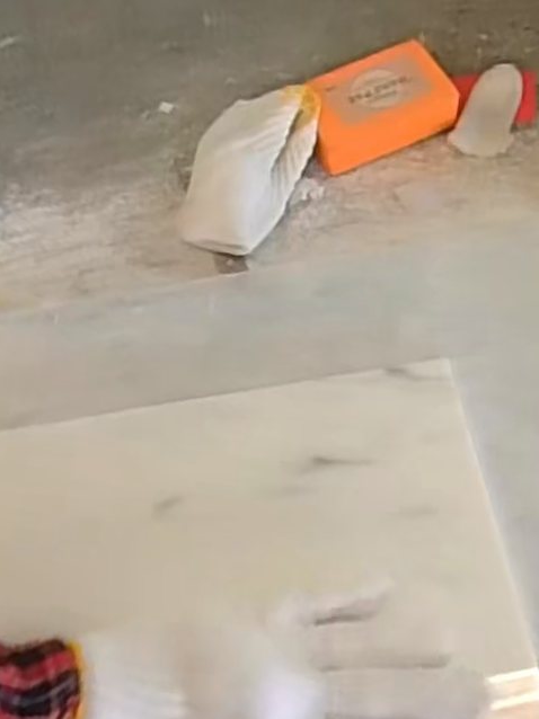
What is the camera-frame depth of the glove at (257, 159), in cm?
49.3
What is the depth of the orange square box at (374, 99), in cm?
52.0
